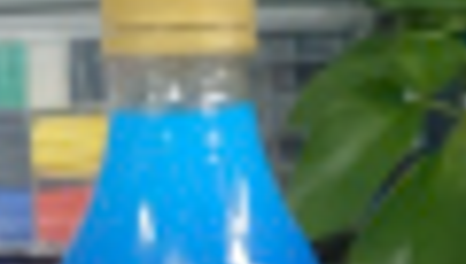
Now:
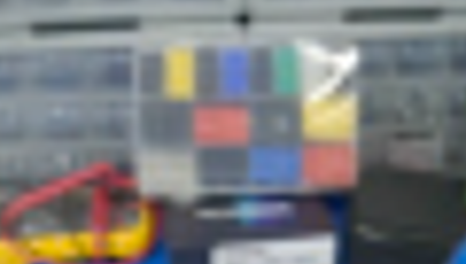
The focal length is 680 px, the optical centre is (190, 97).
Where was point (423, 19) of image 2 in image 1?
hidden
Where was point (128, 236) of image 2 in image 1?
out of view
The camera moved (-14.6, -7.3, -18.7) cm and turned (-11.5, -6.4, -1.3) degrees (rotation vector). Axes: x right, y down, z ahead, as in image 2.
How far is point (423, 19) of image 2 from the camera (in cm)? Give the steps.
Same point in image 1: hidden, so can't triangulate
Estimated depth: about 61.4 cm
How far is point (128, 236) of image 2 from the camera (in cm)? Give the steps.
Same point in image 1: out of view, so can't triangulate
Estimated depth: about 57.5 cm
